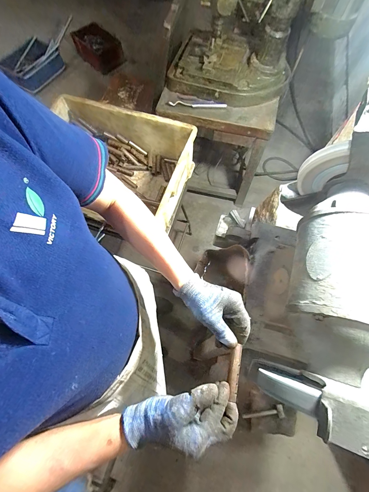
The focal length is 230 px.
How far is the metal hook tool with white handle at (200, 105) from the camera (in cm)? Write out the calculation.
Edges: (167, 103), (226, 107)
Real size across the view ≈ 24.9 cm
Size in the image = √((226 − 167)² + (107 − 103)²) = 59 px
Distance from the camera = focal length × real size ÷ size in the image = 230 × 24.9 ÷ 59 = 97.1 cm
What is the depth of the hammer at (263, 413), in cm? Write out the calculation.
Edges: (242, 414), (284, 414)
Real size across the view ≈ 10.9 cm
Size in the image = 284 − 242 = 42 px
Distance from the camera = focal length × real size ÷ size in the image = 230 × 10.9 ÷ 42 = 59.7 cm
